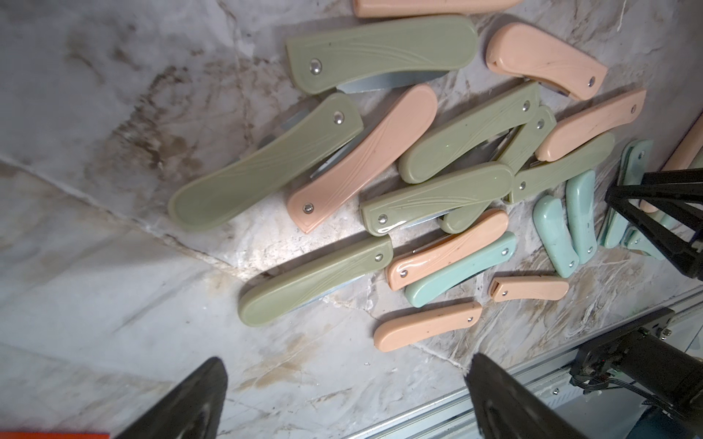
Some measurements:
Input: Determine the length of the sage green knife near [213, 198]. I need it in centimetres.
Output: 9.8cm.
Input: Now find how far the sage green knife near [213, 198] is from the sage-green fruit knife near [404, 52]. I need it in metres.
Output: 0.111m.
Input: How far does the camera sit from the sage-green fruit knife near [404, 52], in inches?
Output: 4.7in.
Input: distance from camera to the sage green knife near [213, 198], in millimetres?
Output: 114mm.
